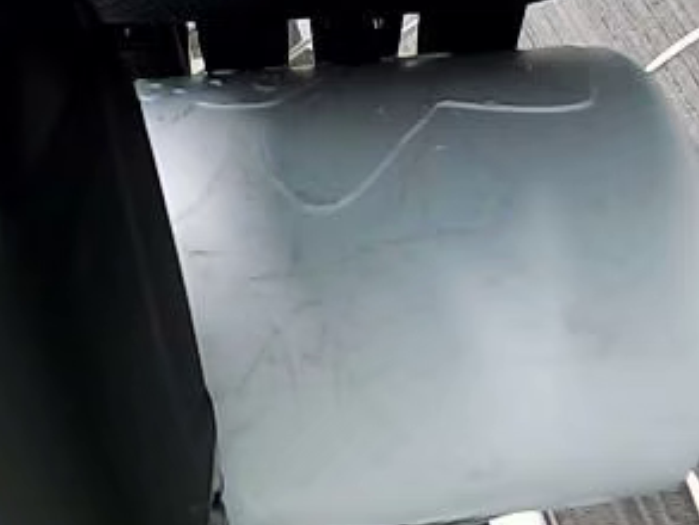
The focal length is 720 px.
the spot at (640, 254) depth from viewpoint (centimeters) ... 8.9
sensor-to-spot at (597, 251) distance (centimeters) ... 8.9
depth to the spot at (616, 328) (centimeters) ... 8.9
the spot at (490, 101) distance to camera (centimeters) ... 9.5
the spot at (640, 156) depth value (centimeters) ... 9.2
